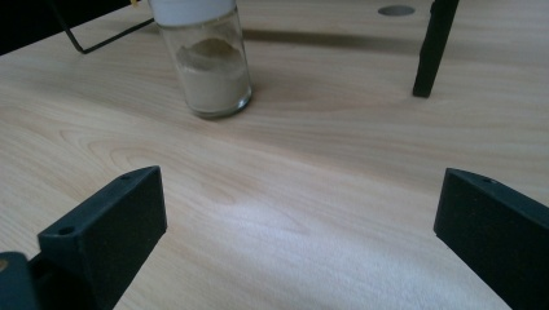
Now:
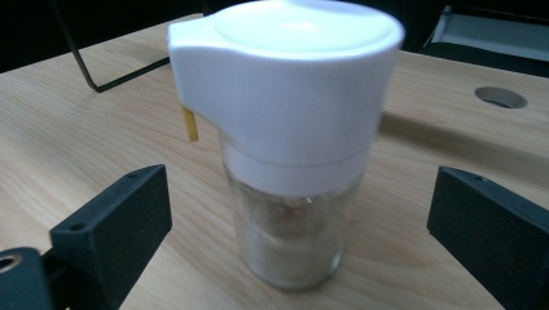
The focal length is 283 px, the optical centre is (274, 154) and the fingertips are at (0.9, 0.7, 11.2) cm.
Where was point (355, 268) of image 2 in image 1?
[262, 106]
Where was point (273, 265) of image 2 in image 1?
[200, 92]
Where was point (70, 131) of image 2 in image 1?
[67, 77]
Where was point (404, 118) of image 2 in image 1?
[315, 32]
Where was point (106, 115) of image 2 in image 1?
[93, 65]
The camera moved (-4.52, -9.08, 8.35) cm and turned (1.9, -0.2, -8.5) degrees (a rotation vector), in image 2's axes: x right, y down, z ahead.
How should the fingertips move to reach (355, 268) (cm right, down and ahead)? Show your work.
In image 1: (262, 106)
Lens distortion: small
With the camera's turn undone = (262, 106) rotated by (-1.9, 0.2, 8.5) degrees = (270, 114)
Parallax in y = 114 - 268 = -154 px
Pixels from centre = 114 - 154 = -40 px
Depth = (focal length * move down - pixels from centre * move ahead) / parallax = (283 * (-9.08) - (-40) * 8.35) / (-154) = (-2569.64 - (-334)) / (-154) = -2235.64 / (-154) = 14.5 cm
Right of the camera = (x - centre x) * depth / focal length = (355 - 274) * 14.5 / 283 = 4.2 cm
Down from the camera = (y - centre y) * depth / focal length = (268 - 154) * 14.5 / 283 = 5.8 cm
From the fingertips = (right, down, depth) - fingertips = (4.2, 5.8, 14.5) - (0.9, 0.7, 11.2) = (3.3, 5.1, 3.3) cm
If I closed now, would that point be between the fingertips? no
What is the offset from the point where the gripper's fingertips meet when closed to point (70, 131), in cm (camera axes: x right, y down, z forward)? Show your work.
In image 1: (67, 77)
Lens distortion: small
With the camera's turn undone = (67, 77) rotated by (-1.9, 0.2, 8.5) degrees = (83, 58)
Parallax in y = 58 - 131 = -73 px
Pixels from centre = 58 - 154 = -96 px
Depth = (focal length * move down - pixels from centre * move ahead) / parallax = (283 * (-9.08) - (-96) * 8.35) / (-73) = (-2569.64 - (-801.6)) / (-73) = -1768.04 / (-73) = 24.2 cm
Right of the camera ≈ -17.6 cm
Down from the camera ≈ -2.1 cm
From the fingertips = (right, down, depth) - fingertips = (-17.6, -2.1, 24.2) - (0.9, 0.7, 11.2) = (-18.5, -2.8, 13.0) cm
If I closed now, would that point be between the fingertips? no
